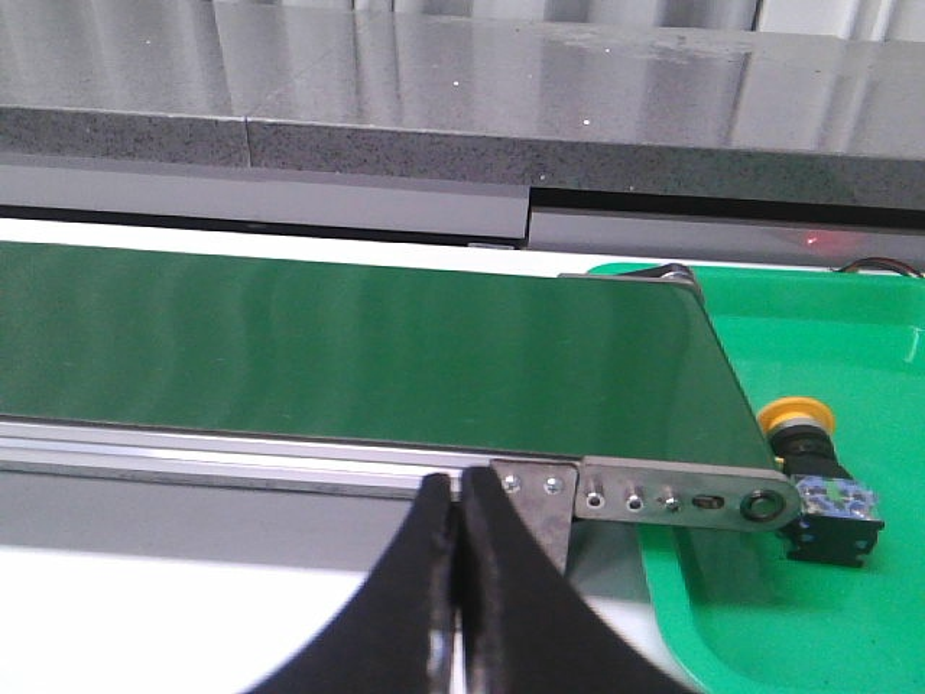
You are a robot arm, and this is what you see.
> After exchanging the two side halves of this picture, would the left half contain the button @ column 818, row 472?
yes
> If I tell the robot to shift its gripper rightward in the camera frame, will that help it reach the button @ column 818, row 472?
yes
